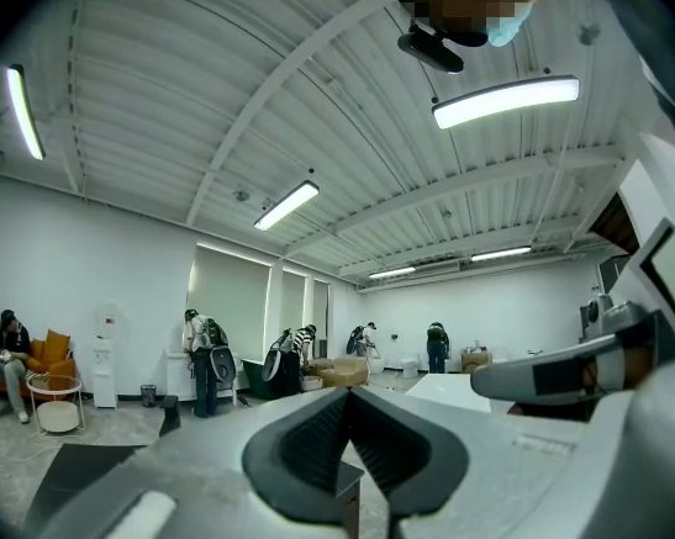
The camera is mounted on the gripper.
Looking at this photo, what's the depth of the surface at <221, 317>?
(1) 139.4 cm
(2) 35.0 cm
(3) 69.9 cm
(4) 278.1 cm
4
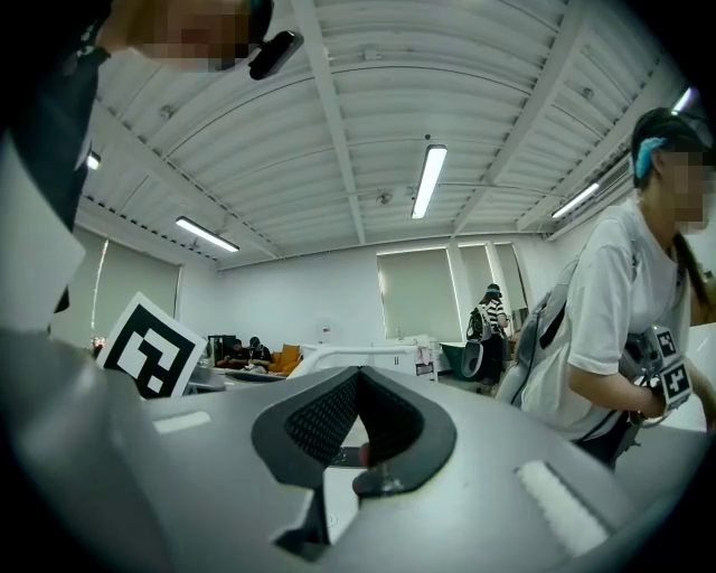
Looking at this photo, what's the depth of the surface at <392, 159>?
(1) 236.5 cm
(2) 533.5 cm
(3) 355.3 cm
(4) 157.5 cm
4
